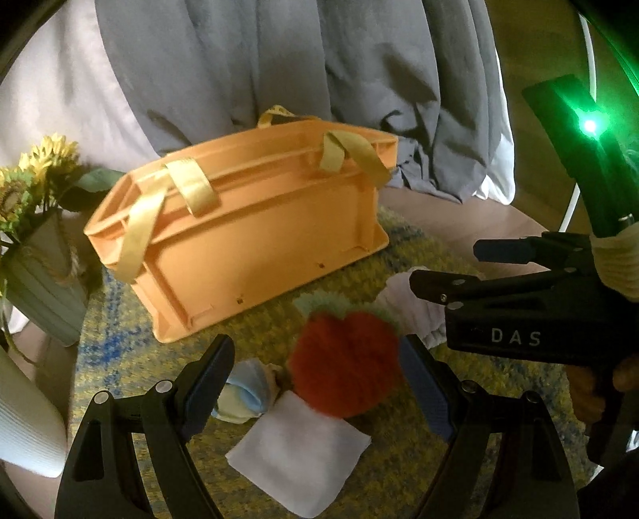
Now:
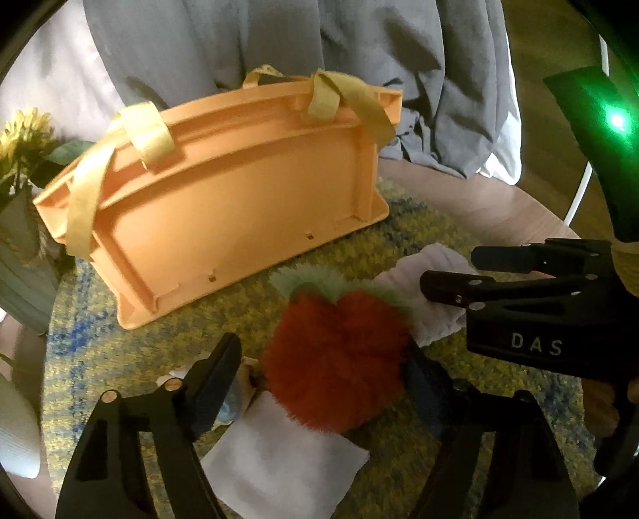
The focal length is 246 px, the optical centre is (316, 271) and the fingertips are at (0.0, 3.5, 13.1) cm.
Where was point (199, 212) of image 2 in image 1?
[231, 247]
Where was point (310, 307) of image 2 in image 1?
[323, 323]
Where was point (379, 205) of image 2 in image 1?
[380, 235]
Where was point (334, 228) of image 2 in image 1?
[341, 258]
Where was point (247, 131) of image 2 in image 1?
[271, 181]
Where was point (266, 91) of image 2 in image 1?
[282, 139]
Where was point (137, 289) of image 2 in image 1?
[177, 309]
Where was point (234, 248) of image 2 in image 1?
[258, 276]
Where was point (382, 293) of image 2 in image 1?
[378, 312]
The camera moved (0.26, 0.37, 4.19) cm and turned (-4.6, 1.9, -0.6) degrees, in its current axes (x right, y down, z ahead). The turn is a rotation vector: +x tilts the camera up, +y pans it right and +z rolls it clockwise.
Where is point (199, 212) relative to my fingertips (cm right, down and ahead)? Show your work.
In image 1: (231, 247)
Lens distortion: too large to triangulate
Depth: about 15.3 cm
Right of the camera: about -8.1 cm
Down from the camera: about -4.0 cm
Offset = (right, down, depth) - fingertips = (-8.1, -4.0, 15.3) - (0.0, 3.5, 13.1) = (-8.1, -7.5, 2.2) cm
Between the fingers? no
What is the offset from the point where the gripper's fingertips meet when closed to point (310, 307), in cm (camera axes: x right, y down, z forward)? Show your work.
In image 1: (323, 323)
Lens distortion: small
Without the rotation = (323, 323) rotated by (4.6, -1.9, 0.6) degrees = (314, 303)
Shift in x = 314 - 310 = 4 px, too small to triangulate
Depth: about 10.9 cm
Right of the camera = (x - centre x) * depth / focal length = (310 - 316) * 10.9 / 246 = -0.3 cm
Down from the camera = (y - centre y) * depth / focal length = (307 - 271) * 10.9 / 246 = 1.6 cm
Offset = (right, down, depth) - fingertips = (-0.3, 1.6, 10.9) - (0.0, 3.5, 13.1) = (-0.3, -1.9, -2.2) cm
Between the fingers? no
